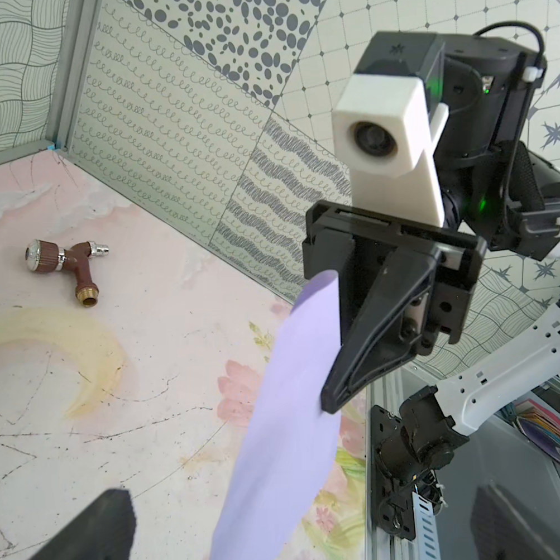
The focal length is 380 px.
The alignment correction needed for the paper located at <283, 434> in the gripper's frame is 0.8 cm left and 2.3 cm down.
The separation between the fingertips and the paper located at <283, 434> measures 5.2 cm.
